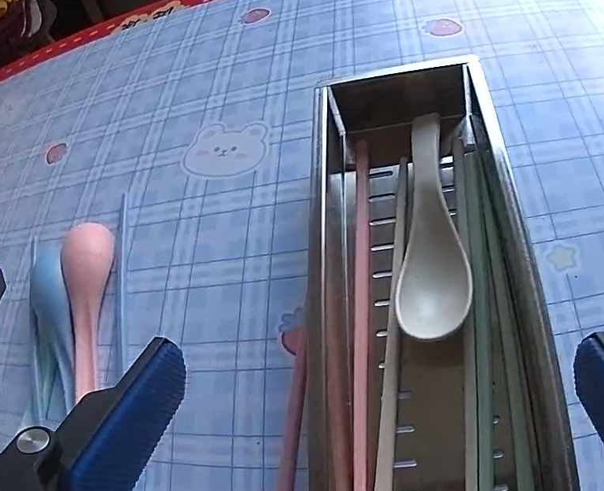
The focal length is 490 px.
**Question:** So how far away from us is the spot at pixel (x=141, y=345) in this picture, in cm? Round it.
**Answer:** Its depth is about 27 centimetres.

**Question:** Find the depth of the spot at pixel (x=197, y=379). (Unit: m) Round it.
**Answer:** About 0.25 metres from the camera.

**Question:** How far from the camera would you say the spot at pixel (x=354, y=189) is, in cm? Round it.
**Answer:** Maybe 27 centimetres.

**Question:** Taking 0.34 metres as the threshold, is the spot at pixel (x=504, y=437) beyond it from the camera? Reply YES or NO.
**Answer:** NO

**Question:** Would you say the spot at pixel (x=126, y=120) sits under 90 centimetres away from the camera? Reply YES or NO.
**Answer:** YES

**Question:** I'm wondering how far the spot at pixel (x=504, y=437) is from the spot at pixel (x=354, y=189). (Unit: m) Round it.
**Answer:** 0.16 metres

